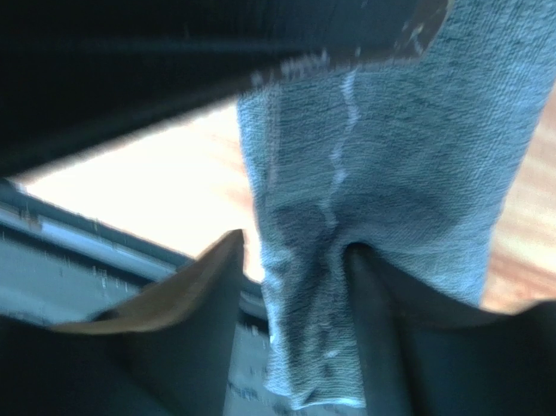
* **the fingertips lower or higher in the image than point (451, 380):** higher
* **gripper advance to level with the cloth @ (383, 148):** 0.5 centimeters
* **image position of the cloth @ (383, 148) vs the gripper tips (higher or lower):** higher
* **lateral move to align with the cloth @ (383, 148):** 2.6 centimeters right
